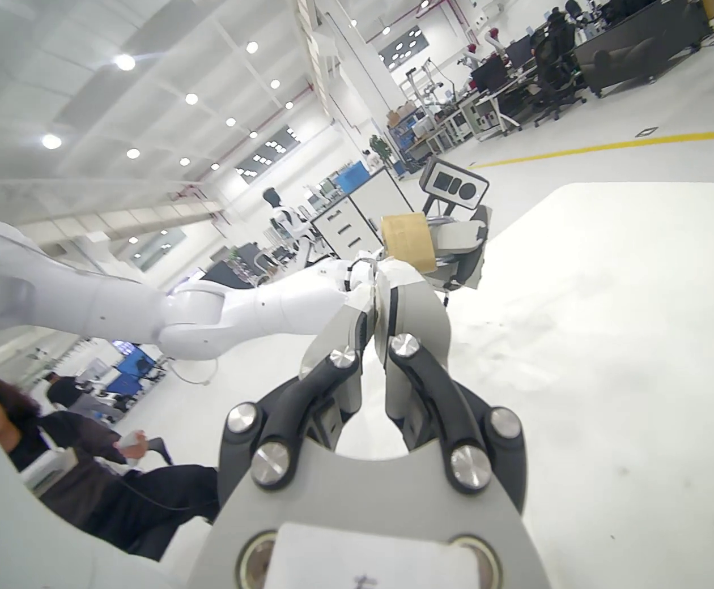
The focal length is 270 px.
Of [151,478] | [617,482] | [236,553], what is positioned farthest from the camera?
[151,478]

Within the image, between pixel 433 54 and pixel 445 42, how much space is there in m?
0.34

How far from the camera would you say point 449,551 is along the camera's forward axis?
0.167 feet

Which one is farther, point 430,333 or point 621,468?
point 621,468

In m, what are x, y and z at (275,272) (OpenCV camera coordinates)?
(-1.860, -0.555, 6.282)

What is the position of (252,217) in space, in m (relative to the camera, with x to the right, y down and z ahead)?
(-2.485, -1.886, 6.377)

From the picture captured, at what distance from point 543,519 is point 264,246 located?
674.4cm

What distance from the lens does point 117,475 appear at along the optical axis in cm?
85.7

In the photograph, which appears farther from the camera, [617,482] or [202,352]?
[202,352]

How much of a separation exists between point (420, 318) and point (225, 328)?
0.40 meters

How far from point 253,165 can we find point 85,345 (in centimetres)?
512.0

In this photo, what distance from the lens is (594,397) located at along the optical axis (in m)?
0.24

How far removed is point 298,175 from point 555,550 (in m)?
6.82

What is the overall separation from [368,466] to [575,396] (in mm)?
280

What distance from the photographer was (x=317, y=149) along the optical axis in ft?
19.75

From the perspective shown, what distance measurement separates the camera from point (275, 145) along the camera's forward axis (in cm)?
599.1

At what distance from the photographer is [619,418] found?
8.36 inches

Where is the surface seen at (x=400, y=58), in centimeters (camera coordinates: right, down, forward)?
(94.6, -502.0, 526.2)

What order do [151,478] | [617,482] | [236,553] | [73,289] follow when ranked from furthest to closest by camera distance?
[151,478], [73,289], [617,482], [236,553]

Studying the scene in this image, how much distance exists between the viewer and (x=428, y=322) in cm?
10.5

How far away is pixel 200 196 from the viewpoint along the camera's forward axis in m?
6.30

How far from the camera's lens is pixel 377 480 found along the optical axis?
2.49 inches

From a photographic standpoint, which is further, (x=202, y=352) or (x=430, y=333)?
(x=202, y=352)
